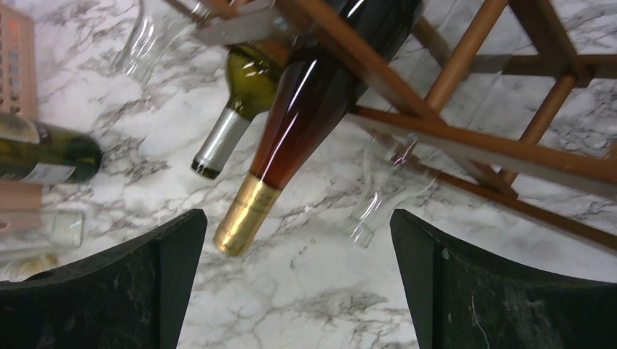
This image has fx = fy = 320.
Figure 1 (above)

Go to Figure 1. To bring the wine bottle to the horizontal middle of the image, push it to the right.
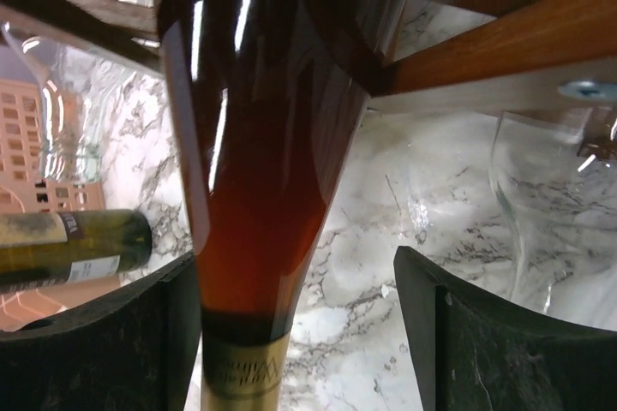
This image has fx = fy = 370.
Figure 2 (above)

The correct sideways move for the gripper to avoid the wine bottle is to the right.
